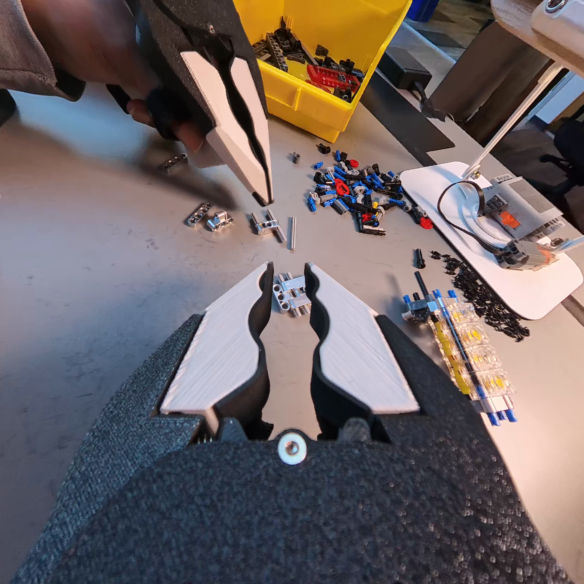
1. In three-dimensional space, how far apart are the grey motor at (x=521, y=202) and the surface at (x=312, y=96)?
approx. 0.262 m
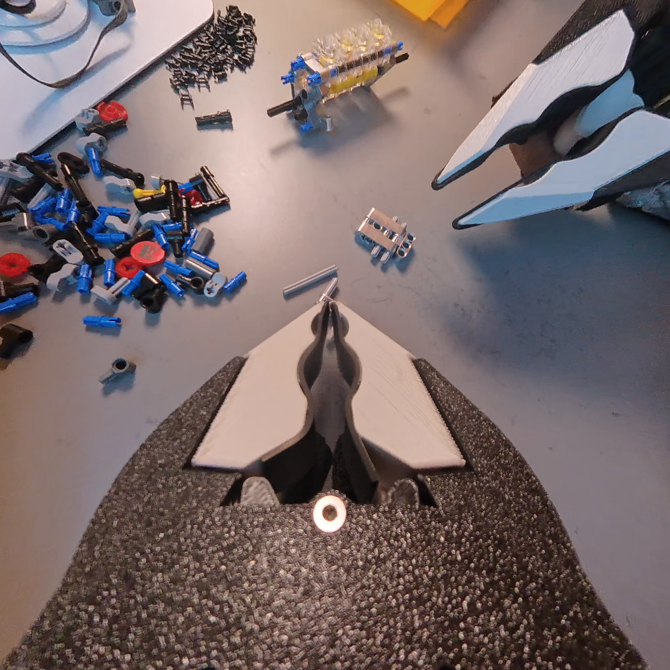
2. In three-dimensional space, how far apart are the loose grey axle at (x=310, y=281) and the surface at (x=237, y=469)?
approx. 0.133 m
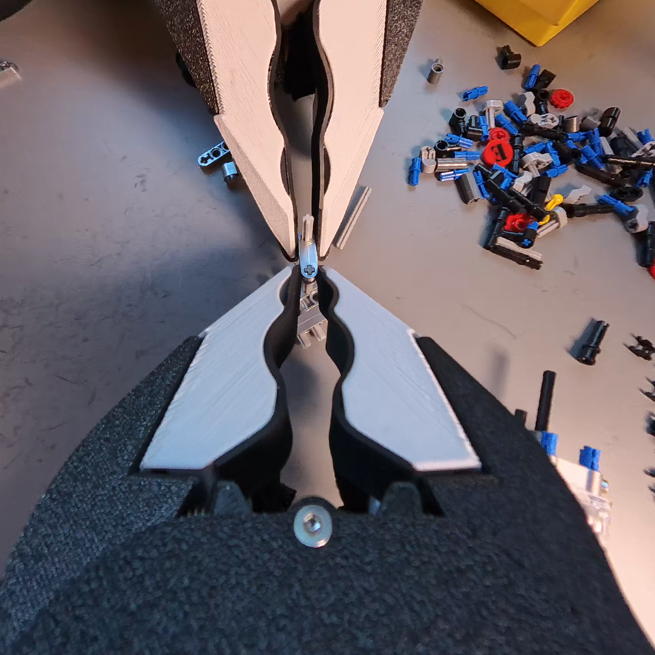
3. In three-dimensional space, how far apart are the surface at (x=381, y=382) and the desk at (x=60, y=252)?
approx. 0.187 m
